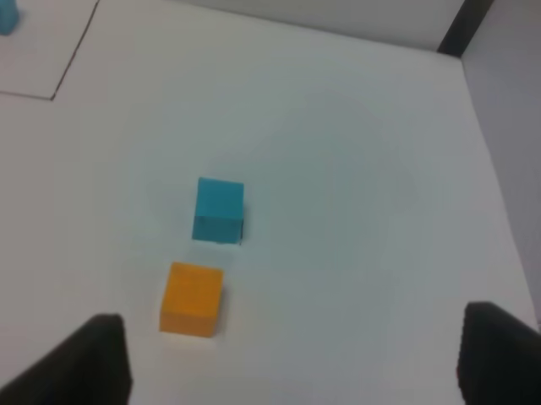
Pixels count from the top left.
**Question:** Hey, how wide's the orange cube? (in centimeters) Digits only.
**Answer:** 4.2

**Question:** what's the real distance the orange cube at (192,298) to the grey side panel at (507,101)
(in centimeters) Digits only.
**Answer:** 41.7

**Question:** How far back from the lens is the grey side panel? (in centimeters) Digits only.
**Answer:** 56.8

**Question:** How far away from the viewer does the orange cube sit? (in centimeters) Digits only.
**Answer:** 37.4

